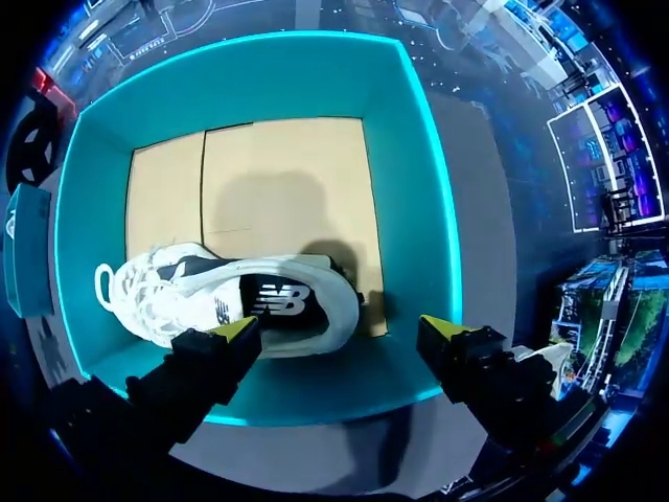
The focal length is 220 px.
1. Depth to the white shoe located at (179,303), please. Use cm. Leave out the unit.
14.2
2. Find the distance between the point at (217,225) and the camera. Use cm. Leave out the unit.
23.3
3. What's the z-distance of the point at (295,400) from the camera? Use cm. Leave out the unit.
13.1
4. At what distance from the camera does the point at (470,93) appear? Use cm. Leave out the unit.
32.9
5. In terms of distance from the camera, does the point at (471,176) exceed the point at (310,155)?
yes
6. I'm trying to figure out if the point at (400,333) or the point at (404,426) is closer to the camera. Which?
point at (400,333)
